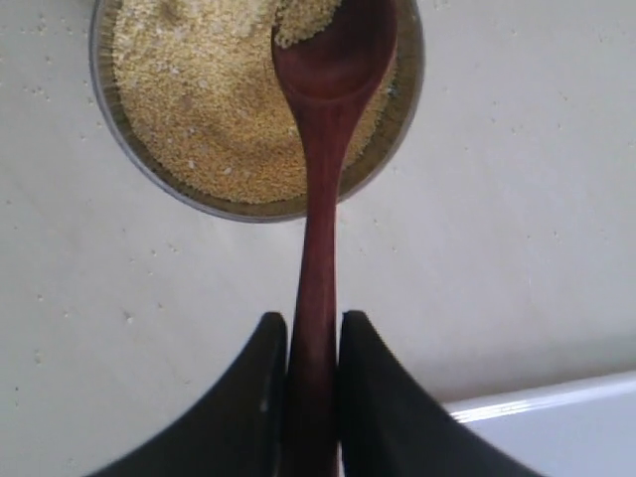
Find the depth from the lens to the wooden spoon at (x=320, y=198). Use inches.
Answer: Around 4.6 inches.
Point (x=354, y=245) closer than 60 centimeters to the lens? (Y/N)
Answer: Y.
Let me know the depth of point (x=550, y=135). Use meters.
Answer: Roughly 0.309 meters.
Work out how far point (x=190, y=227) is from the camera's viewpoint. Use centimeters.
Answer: Approximately 27.0 centimeters.
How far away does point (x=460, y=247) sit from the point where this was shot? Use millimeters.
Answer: Around 305 millimeters.
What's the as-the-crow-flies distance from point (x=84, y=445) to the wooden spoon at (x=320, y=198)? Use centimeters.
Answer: The distance is about 23.9 centimeters.
